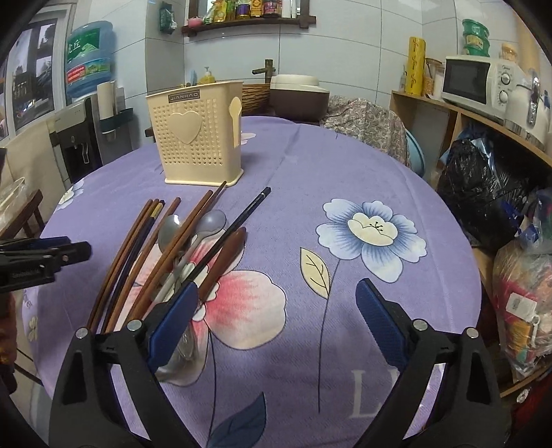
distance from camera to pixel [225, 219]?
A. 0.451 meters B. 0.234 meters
B

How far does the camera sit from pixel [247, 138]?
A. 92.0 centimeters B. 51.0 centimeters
B

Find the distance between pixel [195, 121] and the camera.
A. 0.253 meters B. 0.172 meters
A

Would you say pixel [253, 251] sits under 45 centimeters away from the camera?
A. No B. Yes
B

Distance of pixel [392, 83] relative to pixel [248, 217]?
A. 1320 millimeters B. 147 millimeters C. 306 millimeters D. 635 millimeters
A

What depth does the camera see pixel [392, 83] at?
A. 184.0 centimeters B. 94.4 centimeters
B

